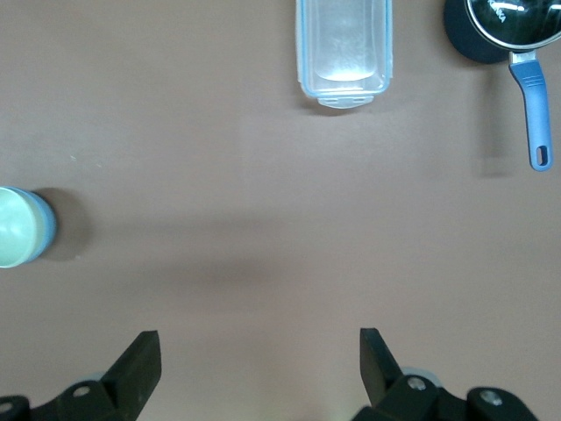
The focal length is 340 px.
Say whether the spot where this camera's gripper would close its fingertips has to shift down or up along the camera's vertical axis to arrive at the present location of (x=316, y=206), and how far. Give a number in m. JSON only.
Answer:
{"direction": "up", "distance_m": 0.069}

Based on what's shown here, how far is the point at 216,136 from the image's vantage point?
595 mm

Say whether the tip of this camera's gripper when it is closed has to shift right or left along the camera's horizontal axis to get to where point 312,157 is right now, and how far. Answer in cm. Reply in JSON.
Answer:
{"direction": "right", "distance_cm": 6.3}

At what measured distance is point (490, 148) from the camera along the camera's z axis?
57.8 centimetres

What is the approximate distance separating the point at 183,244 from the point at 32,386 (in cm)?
43.9

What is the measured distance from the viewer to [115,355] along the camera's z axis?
0.662 metres

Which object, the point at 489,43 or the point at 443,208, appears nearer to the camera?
the point at 489,43

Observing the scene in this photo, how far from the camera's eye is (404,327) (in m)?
0.628

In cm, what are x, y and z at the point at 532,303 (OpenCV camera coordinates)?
(45.5, 16.8, 61.2)

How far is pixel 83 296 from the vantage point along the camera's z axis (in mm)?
649

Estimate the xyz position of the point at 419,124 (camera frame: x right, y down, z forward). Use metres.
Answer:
(0.234, -0.149, 0.578)

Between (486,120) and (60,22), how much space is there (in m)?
0.750

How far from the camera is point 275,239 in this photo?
24.28 inches

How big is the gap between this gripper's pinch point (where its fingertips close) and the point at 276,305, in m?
0.483

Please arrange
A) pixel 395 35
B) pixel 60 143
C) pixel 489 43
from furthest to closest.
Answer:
1. pixel 60 143
2. pixel 395 35
3. pixel 489 43

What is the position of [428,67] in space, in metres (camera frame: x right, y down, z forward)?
(0.244, -0.241, 0.564)

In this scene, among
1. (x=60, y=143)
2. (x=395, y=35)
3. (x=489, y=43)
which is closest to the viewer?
(x=489, y=43)

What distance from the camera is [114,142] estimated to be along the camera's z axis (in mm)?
605

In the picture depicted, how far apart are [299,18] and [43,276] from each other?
25.77 inches

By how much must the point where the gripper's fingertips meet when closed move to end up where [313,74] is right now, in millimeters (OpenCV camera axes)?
(58, -270, 354)

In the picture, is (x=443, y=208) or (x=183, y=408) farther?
(x=183, y=408)

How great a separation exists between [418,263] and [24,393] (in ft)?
2.683

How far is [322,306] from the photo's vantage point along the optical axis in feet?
2.063

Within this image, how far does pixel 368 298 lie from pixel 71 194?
581mm

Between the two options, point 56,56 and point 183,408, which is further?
point 183,408

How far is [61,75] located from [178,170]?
26.2cm

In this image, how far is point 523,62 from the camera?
0.496m
